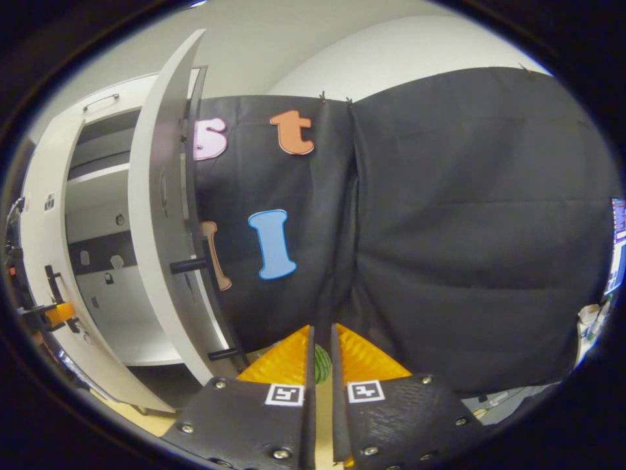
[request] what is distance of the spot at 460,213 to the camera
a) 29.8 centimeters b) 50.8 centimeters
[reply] b
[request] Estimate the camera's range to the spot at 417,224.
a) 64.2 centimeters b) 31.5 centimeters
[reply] a
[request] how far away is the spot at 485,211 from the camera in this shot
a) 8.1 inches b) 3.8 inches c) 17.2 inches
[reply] c
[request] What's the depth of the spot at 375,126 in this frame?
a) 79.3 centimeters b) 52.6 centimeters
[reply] a
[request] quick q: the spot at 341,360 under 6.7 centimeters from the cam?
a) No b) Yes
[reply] a
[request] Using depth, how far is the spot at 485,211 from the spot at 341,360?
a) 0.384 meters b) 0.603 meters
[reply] b
